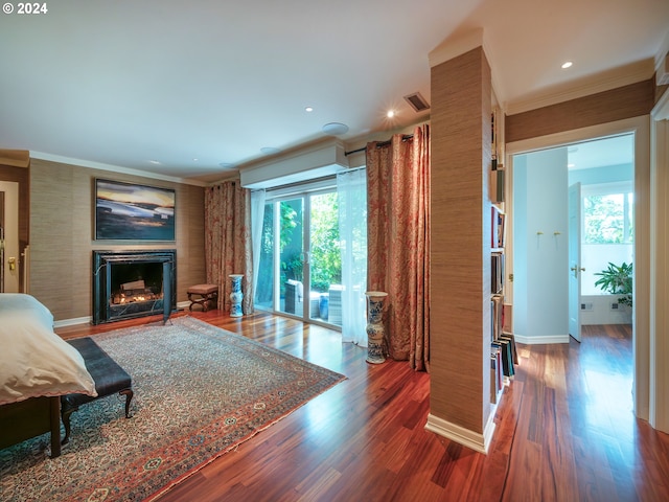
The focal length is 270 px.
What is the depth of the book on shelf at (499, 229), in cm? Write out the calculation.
Opposite edges: (496, 206), (495, 248)
True span: about 32.8 cm
Apparent span = sqrt((496 - 495)^2 + (248 - 206)^2) = 42 px
Depth = focal length * true span / apparent span = 270 * 32.8 / 42 = 210.9 cm
